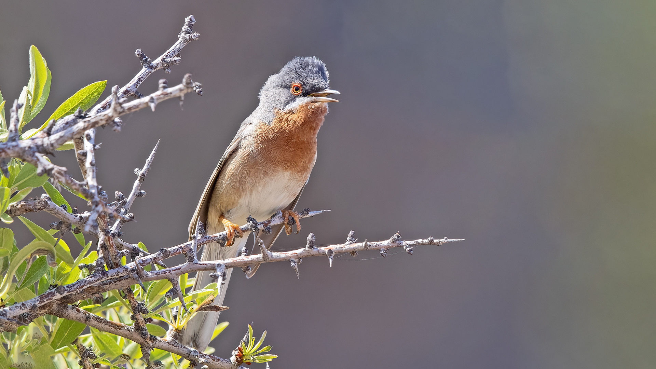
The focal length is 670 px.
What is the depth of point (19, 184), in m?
0.230
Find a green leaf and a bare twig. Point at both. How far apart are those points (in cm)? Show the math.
Green leaf: pixel (37, 84), depth ≈ 24.6 cm
Bare twig: pixel (155, 64), depth ≈ 25.4 cm
Difference in the image plane ≈ 4.2 cm
Depth difference = 25.4 − 24.6 = 0.8 cm
Distance = √(difference in the image plane² + depth difference²) = √(4.2² + 0.8²) = 4.3 cm
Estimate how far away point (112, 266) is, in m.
0.247
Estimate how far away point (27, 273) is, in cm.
24.6
